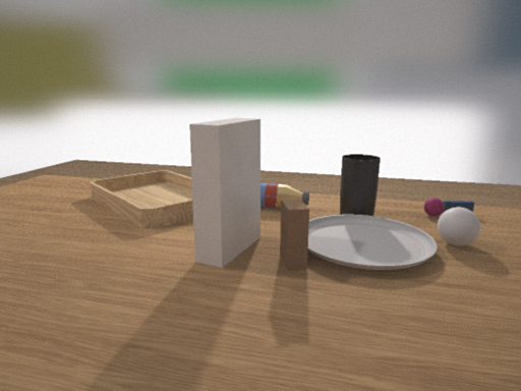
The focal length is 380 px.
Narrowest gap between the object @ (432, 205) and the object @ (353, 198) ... 109 millimeters
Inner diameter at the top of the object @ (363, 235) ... 224 millimeters
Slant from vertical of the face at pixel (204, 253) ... 0 deg
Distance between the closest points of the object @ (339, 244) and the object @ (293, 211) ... 6 millimeters
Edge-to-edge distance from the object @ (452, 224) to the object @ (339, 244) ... 20 millimeters
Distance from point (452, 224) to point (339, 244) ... 190 millimeters
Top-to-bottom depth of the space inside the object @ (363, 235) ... 15 millimeters
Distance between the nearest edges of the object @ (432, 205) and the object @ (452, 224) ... 105 millimeters
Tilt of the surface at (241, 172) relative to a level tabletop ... 90 deg
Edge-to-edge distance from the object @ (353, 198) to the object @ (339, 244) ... 12 millimeters
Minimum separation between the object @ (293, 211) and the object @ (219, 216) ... 63 millimeters
